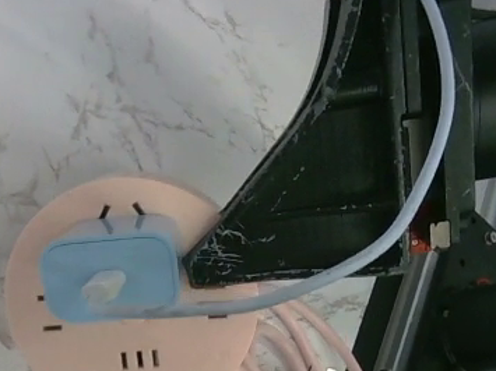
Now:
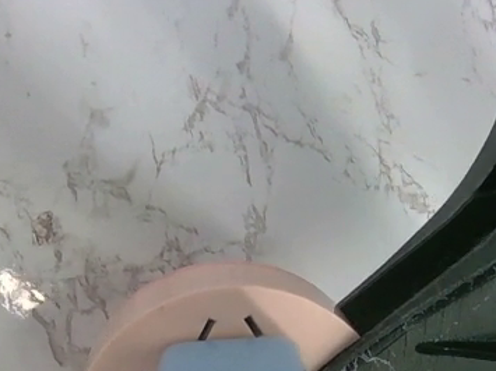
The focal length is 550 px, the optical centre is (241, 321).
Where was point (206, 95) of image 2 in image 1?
[85, 107]
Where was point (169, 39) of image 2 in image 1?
[42, 69]
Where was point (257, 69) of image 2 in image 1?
[126, 75]
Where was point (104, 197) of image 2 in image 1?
[15, 207]
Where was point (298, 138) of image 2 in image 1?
[178, 124]
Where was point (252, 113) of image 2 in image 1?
[130, 112]
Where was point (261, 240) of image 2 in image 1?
hidden
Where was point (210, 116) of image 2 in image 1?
[92, 123]
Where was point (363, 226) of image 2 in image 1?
hidden
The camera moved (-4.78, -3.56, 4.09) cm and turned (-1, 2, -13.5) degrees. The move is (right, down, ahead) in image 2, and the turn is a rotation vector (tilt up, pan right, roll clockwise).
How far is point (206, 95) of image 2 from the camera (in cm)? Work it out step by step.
Match in image 1: (85, 107)
Lens distortion: small
With the camera's turn undone = (85, 107) rotated by (1, -2, 13.5) degrees = (120, 61)
Disparity in x = 120 - 206 = -86 px
Pixels from centre = 120 - 241 = -121 px
Depth = (focal length × move right - pixels from centre × move ahead) / disparity = (550 × (-4.78) - (-121) × 4.09) / (-86) = (-2629 - (-494.89)) / (-86) = -2134.11 / (-86) = 24.8 cm
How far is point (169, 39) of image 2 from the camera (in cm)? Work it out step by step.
Match in image 1: (42, 69)
Lens distortion: small
With the camera's turn undone = (42, 69) rotated by (1, -2, 13.5) degrees = (85, 12)
Disparity in x = 85 - 169 = -84 px
Pixels from centre = 85 - 241 = -156 px
Depth = (focal length × move right - pixels from centre × move ahead) / disparity = (550 × (-4.78) - (-156) × 4.09) / (-84) = (-2629 - (-638.04)) / (-84) = -1990.96 / (-84) = 23.7 cm
